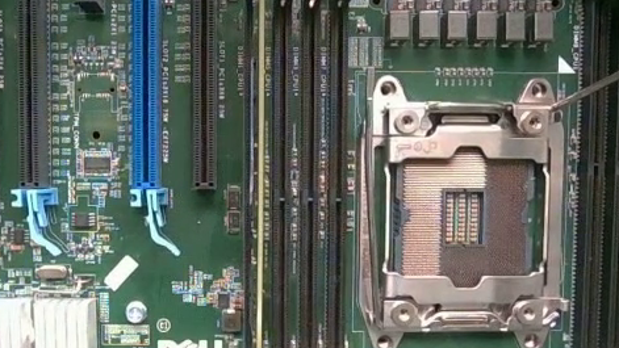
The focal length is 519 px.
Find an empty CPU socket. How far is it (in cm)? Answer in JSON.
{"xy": [461, 215], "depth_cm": 19.1}
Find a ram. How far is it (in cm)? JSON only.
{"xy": [261, 176], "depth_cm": 18.8}
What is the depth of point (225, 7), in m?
0.19
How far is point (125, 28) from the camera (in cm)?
19.0
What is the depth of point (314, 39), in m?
0.19
